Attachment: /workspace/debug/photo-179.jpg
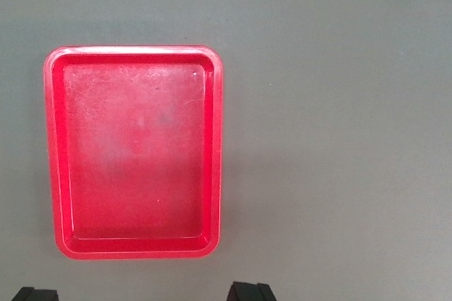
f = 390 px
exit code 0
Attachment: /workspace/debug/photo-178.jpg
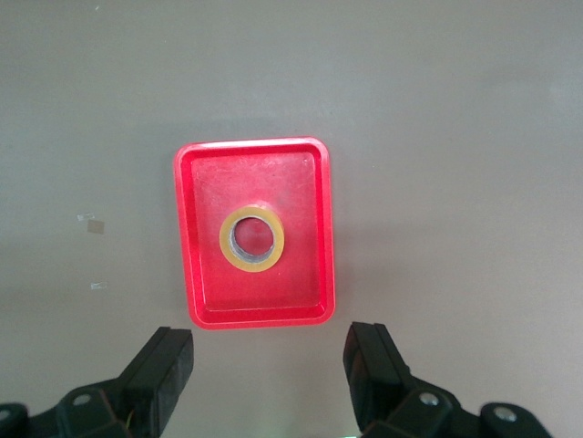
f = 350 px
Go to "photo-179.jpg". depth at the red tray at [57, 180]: 0.601 metres.
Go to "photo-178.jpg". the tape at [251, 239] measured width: 0.111 metres.
